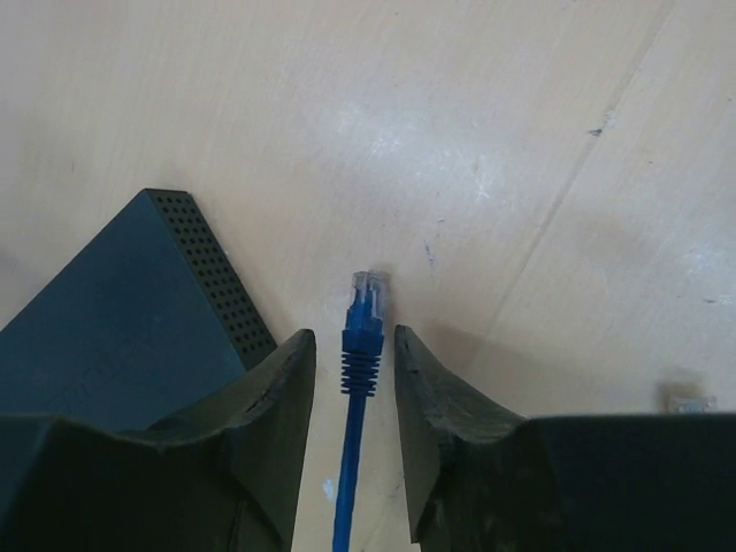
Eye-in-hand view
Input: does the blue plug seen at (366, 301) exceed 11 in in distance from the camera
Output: no
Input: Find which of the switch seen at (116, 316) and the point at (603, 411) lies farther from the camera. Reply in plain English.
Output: That would be the switch seen at (116, 316).
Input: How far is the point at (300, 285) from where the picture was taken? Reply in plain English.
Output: The depth is 7.2 in.
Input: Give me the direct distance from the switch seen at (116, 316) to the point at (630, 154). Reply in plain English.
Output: Estimated: 7.8 in.
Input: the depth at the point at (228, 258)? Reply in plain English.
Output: Roughly 7.6 in.
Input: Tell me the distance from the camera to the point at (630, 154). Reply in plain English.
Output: It's roughly 5.5 in from the lens.
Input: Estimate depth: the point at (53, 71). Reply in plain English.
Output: Its depth is about 8.5 in.
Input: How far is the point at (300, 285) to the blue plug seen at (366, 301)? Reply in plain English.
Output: About 1.4 in.
